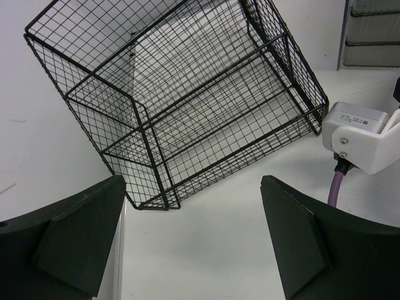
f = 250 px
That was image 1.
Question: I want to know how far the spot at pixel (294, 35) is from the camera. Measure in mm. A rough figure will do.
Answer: 395 mm

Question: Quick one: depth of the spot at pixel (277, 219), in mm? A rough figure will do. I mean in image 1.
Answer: 119 mm

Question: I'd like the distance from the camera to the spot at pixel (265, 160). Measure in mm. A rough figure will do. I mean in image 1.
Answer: 369 mm

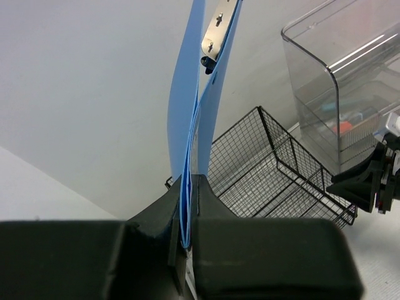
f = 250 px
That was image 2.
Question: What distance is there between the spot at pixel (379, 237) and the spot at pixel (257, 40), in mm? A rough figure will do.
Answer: 490 mm

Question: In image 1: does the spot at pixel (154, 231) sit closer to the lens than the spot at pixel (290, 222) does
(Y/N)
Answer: N

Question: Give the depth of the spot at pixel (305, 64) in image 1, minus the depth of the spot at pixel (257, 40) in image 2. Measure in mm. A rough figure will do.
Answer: -318 mm

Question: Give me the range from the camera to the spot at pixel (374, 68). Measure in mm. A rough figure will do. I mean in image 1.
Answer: 331 mm

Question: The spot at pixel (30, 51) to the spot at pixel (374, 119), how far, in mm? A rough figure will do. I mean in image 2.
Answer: 626 mm

